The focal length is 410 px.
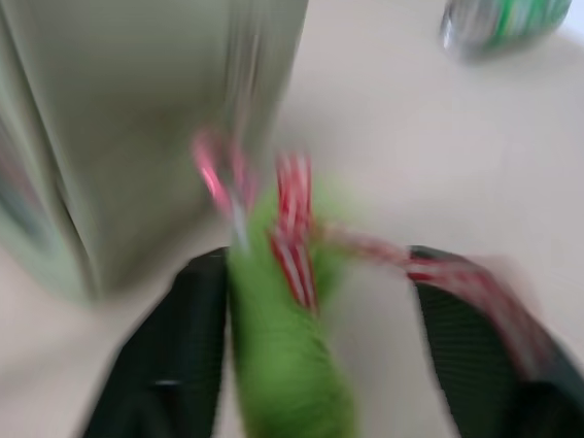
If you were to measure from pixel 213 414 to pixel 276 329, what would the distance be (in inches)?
0.74

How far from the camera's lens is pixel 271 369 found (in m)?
0.08

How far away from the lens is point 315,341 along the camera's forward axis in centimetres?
8.0

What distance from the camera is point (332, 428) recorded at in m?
0.08

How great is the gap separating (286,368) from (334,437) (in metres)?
0.02

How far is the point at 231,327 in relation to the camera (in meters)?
0.09

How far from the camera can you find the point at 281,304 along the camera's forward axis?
0.08m

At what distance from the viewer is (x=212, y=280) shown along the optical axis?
78 mm

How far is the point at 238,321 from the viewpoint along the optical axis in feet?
0.28

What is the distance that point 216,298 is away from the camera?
0.249 ft

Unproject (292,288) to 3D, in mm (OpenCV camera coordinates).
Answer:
(0, 14, 85)

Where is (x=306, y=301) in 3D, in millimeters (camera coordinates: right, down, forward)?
(3, 17, 85)

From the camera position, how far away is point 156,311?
0.07m

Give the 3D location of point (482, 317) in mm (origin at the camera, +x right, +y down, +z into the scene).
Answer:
(32, 17, 70)
